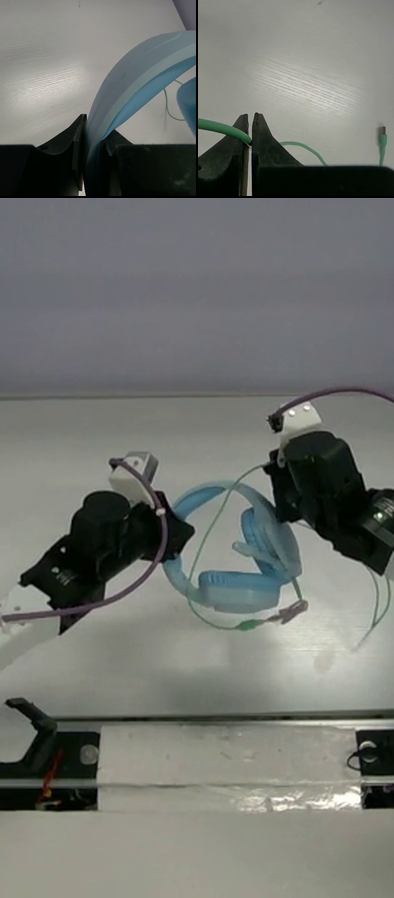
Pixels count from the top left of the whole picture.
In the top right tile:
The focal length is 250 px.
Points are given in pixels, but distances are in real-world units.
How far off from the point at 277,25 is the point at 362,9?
0.151m

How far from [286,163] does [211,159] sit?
24mm

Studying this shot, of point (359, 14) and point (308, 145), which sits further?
point (359, 14)

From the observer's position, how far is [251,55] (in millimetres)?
391

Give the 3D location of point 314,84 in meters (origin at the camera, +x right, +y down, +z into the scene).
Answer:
(0.028, -0.021, 0.406)

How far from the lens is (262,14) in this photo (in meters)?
0.403

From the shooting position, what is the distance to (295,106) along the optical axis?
395 millimetres

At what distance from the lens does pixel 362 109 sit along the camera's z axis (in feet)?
1.371

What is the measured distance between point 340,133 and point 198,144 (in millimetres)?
217

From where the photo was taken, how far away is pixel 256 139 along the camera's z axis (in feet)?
0.330

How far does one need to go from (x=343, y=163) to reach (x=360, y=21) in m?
0.234

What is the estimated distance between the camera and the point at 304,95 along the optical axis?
40.1 cm

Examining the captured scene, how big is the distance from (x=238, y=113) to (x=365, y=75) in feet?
0.703

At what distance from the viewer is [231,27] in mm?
390

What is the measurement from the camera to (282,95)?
39.3 cm

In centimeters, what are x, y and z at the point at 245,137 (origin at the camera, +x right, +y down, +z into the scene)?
(-2.1, 1.7, 10.4)

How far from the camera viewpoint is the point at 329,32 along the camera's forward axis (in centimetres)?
42.3

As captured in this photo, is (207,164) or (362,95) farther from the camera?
(362,95)

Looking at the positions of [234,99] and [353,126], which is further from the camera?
[353,126]

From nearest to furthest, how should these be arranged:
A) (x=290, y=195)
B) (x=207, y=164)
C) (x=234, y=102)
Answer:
(x=290, y=195), (x=207, y=164), (x=234, y=102)

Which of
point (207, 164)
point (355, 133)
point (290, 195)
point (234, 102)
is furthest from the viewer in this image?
point (355, 133)

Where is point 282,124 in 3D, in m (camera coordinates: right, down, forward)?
(-0.022, 0.041, 0.388)

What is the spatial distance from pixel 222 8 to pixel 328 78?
0.675ft
